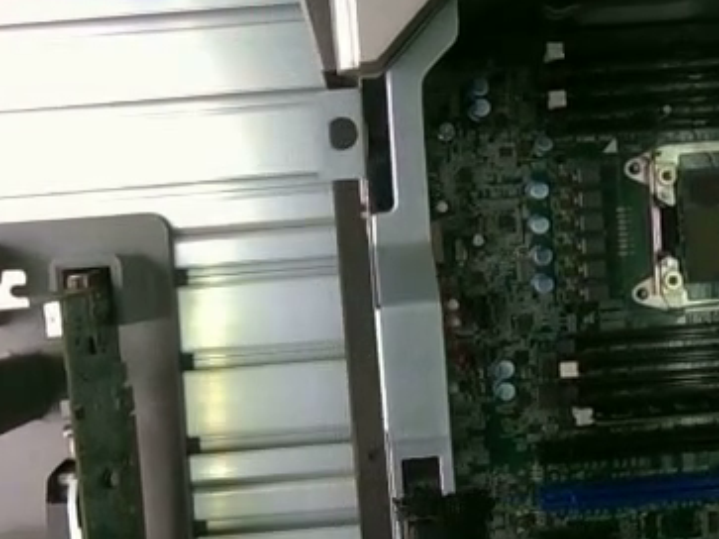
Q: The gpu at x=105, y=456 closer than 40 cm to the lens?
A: Yes
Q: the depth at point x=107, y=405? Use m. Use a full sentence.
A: The camera sees point x=107, y=405 at a depth of 0.321 m.
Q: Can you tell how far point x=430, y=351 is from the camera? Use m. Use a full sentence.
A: Along the camera's viewing axis, point x=430, y=351 is 0.198 m out.
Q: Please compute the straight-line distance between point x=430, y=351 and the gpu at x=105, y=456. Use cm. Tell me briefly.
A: Straight-line distance, point x=430, y=351 to the gpu at x=105, y=456: 17.4 cm.
